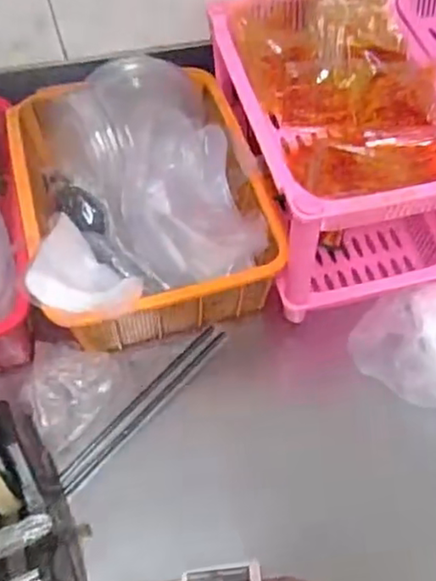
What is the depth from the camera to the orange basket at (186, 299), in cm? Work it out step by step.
Edges: (71, 82), (139, 344)
Actual size across the line of sight ~ 27.1 cm
Apparent size = sqrt((139 - 71)**2 + (344 - 82)**2) = 271 px
Focal length ~ 630 px
Depth = focal length * actual size / apparent size = 630 * 27.1 / 271 = 63.0 cm
